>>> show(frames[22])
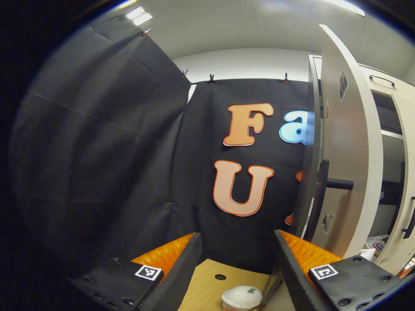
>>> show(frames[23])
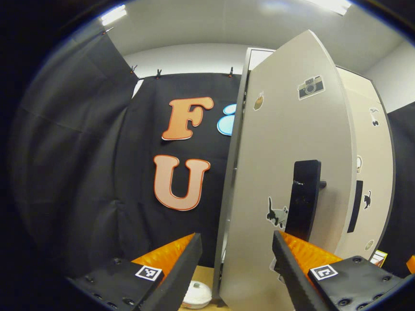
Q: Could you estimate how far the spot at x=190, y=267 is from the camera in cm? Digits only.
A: 9.8
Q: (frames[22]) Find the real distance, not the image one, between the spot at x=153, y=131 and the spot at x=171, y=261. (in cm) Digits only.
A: 80.5
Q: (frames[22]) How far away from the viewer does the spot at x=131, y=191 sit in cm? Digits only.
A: 67.7
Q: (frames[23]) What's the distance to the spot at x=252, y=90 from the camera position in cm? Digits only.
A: 39.3
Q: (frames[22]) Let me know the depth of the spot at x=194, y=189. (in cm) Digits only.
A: 92.1
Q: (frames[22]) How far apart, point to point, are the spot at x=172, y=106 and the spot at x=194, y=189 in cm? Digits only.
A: 61.0
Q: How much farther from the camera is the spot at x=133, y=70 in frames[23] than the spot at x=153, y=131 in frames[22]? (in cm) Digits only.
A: 15.7
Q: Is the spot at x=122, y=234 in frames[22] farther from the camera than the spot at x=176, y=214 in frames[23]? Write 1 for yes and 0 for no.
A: 0
